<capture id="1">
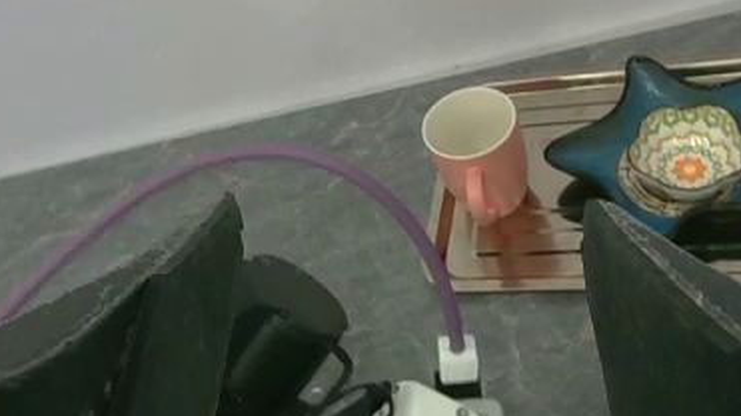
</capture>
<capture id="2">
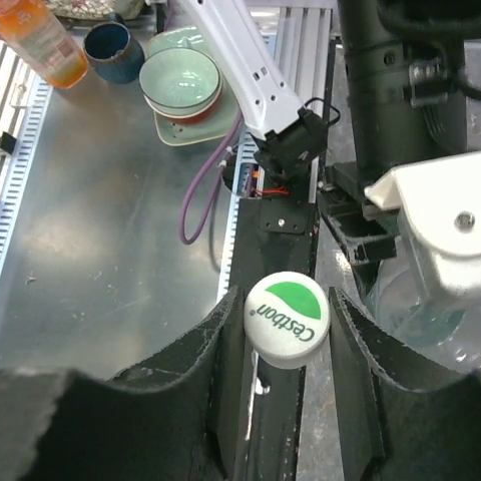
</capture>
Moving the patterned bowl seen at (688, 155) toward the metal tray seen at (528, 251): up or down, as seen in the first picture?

Down

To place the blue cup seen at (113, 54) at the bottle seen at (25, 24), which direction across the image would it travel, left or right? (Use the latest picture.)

Left

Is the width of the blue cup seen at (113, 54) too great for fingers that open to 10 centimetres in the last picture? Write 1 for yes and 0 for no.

0

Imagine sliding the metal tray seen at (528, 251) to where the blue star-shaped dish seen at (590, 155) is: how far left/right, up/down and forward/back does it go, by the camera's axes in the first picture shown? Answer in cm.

5.7 centimetres right, 8.3 centimetres up and 1.4 centimetres forward

